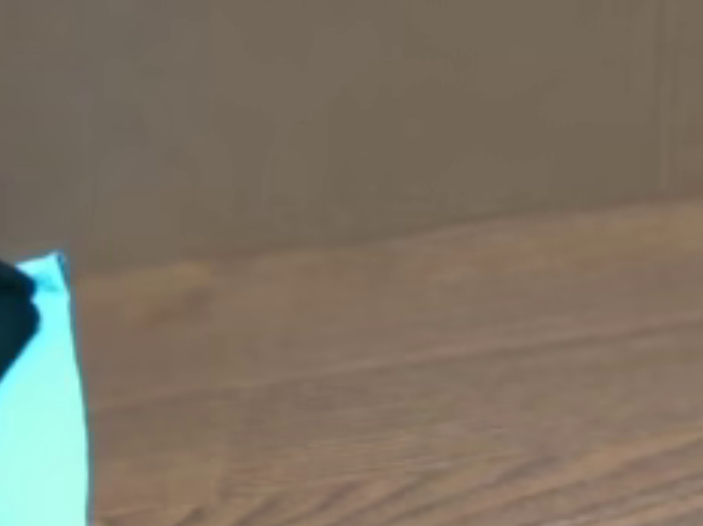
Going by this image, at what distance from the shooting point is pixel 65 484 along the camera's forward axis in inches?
16.46

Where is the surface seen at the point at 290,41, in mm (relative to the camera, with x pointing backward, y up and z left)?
(-572, 124, 33)

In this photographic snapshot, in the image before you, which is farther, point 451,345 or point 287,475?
point 451,345

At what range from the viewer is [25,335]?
54.2 centimetres

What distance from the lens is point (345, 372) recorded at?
48.0cm

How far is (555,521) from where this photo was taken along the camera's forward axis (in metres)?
0.362

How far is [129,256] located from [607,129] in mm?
306

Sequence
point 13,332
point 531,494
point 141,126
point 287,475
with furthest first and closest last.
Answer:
1. point 141,126
2. point 13,332
3. point 287,475
4. point 531,494

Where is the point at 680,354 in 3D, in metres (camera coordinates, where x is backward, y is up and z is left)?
(-0.457, -0.043, -0.155)

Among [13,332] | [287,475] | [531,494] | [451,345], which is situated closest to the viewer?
[531,494]

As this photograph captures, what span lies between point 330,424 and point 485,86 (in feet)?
0.814

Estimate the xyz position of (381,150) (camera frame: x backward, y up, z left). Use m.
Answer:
(-0.605, 0.067, -0.019)

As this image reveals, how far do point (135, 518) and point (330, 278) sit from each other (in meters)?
0.219

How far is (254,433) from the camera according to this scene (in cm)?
44.2

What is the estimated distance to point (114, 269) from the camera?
0.626 metres

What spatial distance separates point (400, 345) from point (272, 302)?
94 mm

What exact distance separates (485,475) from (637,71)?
309 mm

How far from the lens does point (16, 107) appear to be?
57.8cm

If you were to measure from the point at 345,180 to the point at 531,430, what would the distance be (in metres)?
0.243

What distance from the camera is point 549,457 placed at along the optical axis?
0.398 metres

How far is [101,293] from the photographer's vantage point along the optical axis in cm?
60.1

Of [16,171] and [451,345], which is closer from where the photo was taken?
[451,345]

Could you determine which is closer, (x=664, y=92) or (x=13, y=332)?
(x=13, y=332)
